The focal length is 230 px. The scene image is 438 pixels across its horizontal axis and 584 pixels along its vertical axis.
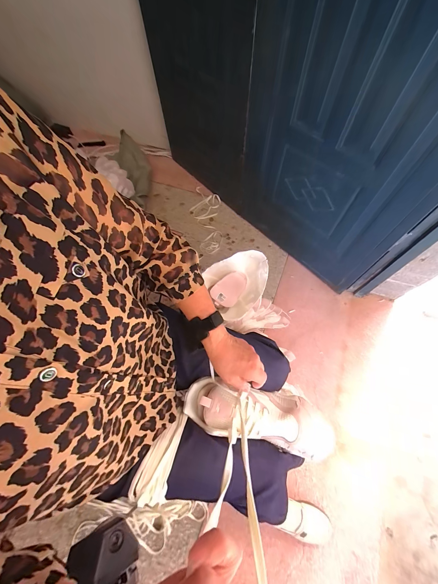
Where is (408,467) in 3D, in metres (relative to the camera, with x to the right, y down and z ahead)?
(0.641, 0.593, 0.763)

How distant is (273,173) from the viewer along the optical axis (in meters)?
0.866

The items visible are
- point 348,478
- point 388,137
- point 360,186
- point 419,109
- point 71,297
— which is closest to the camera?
point 71,297

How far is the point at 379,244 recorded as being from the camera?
0.727 meters

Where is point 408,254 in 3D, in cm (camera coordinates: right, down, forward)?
(61.3, -12.3, 72.9)

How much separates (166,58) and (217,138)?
1.162 ft

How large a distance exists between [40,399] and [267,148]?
0.960 m

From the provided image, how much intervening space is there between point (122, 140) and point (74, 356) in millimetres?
1418

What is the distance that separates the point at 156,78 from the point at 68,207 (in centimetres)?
129.0

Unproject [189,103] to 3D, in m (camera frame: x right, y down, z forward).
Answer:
(-0.135, -0.858, 1.023)

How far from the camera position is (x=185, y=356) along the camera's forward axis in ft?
1.468

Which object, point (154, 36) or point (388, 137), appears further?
point (154, 36)

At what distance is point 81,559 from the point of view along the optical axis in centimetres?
17.9

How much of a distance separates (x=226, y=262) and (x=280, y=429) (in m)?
0.400

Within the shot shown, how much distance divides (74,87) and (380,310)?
6.950ft

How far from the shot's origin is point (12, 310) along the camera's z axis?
166mm

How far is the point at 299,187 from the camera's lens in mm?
806

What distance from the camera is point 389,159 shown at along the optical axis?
0.571 meters

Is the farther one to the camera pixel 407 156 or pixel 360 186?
pixel 360 186

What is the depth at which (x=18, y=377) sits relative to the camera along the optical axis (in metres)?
0.171

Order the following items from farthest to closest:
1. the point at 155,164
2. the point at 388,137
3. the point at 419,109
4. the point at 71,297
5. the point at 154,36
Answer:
the point at 155,164, the point at 154,36, the point at 388,137, the point at 419,109, the point at 71,297

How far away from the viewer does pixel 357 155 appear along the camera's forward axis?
1.994ft

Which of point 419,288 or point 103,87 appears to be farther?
point 103,87
